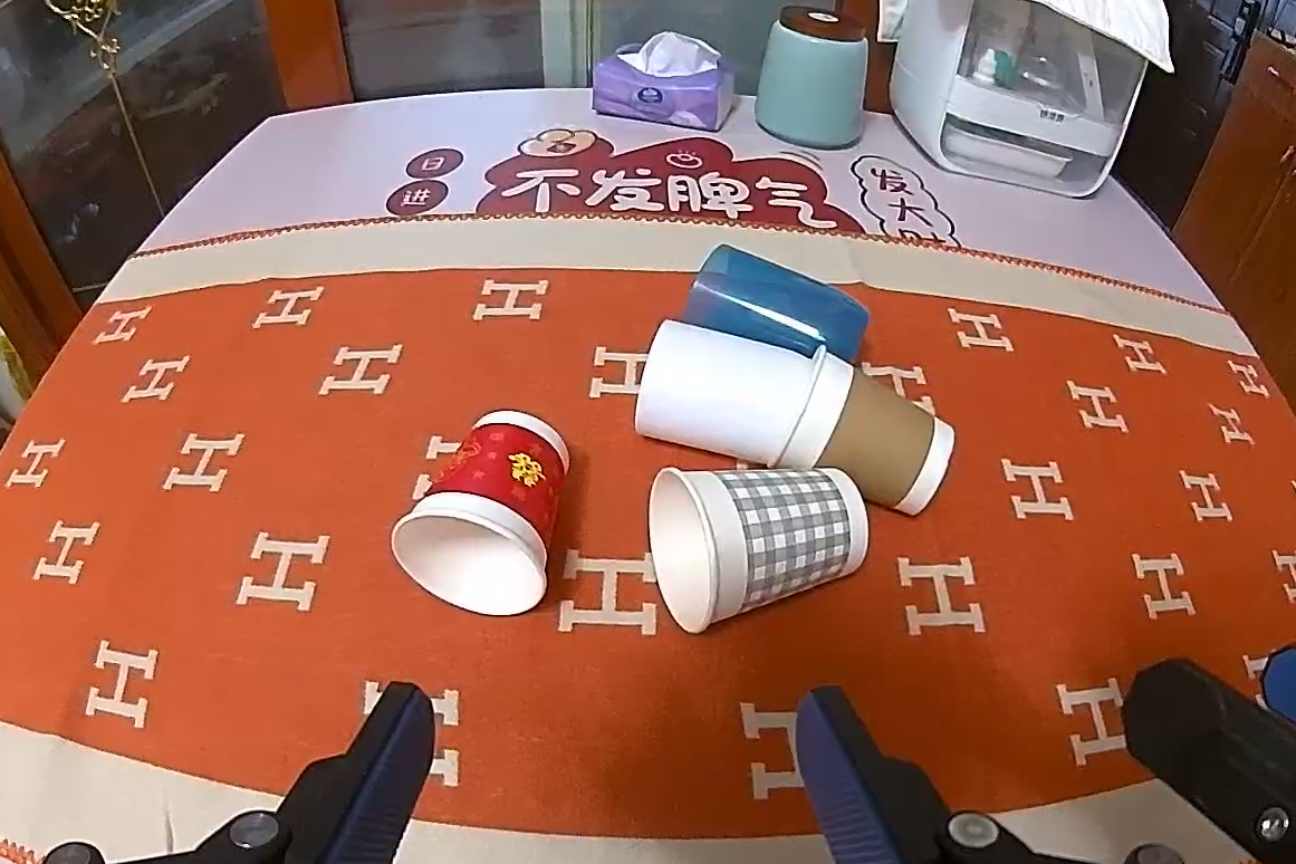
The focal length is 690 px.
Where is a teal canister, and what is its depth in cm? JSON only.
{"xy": [817, 55], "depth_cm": 55.4}
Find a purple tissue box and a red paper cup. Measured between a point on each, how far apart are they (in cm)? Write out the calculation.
Purple tissue box: at (693, 101), depth ≈ 62.6 cm
Red paper cup: at (470, 544), depth ≈ 31.1 cm
Offset in the image plane ≈ 46.9 cm
Depth offset = 62.6 - 31.1 = 31.5 cm
Straight-line distance = sqrt(offset in the image plane^2 + depth offset^2) = sqrt(46.9^2 + 31.5^2) = 56.5 cm
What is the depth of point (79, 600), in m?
0.328
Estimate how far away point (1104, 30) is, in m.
0.429
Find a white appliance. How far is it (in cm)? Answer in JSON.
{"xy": [1023, 35], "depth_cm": 49.9}
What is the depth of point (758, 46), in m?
0.727
